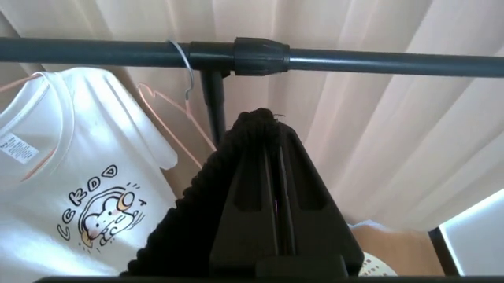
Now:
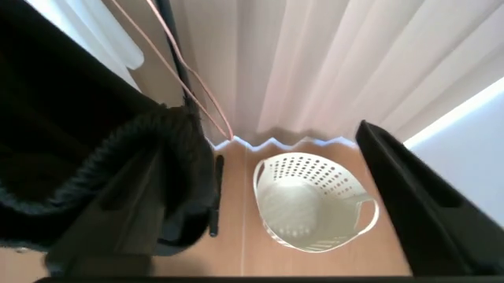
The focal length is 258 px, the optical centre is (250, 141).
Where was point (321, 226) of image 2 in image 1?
out of view
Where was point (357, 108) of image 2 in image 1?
[390, 190]
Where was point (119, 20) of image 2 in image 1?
[158, 127]
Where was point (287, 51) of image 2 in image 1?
[316, 145]
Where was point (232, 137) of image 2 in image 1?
hidden
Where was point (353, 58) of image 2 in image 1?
[384, 149]
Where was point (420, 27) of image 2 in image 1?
[452, 123]
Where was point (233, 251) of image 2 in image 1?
out of view
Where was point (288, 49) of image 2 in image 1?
[318, 144]
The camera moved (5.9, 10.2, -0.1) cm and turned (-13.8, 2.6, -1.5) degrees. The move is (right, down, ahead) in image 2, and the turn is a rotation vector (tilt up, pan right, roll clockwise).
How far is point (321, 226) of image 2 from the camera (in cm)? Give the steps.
In image 1: out of view, so can't triangulate
Depth ~ 115.7 cm
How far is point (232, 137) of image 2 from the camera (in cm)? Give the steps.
In image 1: hidden, so can't triangulate
Depth ~ 134.8 cm
